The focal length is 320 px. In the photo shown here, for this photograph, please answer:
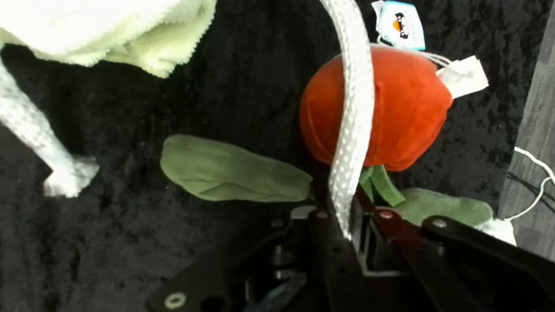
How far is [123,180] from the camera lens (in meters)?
0.190

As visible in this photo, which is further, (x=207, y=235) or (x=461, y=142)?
(x=461, y=142)

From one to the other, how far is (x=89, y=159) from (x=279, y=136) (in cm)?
11.4

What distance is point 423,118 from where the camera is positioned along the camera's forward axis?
17.3 centimetres

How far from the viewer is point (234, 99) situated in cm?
20.2

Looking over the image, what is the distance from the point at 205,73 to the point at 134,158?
0.067 meters

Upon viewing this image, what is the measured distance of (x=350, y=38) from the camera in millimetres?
147

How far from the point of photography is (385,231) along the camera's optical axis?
119mm

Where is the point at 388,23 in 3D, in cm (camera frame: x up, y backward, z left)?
(9.1, -21.6, -7.4)

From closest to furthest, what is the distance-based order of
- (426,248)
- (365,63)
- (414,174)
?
(426,248) → (365,63) → (414,174)

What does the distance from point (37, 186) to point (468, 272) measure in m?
0.215

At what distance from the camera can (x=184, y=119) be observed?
19.6cm

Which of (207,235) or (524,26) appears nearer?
(207,235)

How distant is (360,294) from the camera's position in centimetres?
7.8

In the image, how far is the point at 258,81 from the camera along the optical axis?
8.07 inches

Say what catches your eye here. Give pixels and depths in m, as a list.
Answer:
- red plush toy [403,112]: 0.170 m
- long green leaf [234,171]: 0.185 m

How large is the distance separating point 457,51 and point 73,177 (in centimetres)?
27.3

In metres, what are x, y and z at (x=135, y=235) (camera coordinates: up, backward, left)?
(-0.048, -0.195, 0.088)
